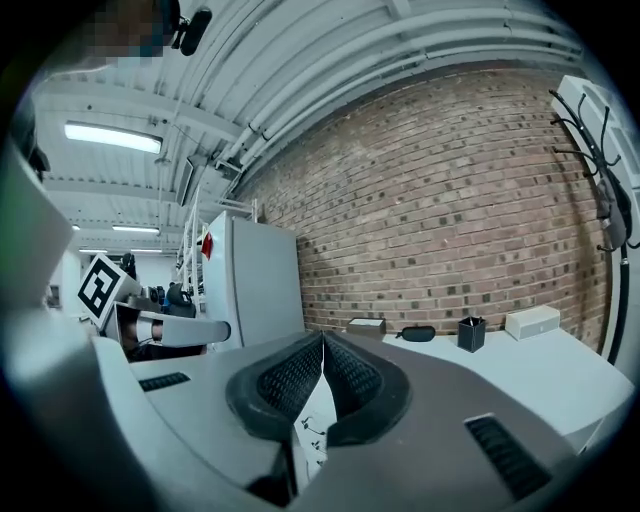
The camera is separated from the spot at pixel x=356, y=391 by 68 millimetres.
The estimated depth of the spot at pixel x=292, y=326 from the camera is 982 millimetres.
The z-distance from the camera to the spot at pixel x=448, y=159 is 596 millimetres.
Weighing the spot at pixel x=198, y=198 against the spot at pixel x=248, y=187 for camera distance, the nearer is the spot at pixel x=198, y=198.
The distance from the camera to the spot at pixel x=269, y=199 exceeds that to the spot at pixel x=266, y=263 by 598 millimetres.
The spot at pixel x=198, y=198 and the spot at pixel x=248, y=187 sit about 917 millimetres from each other.
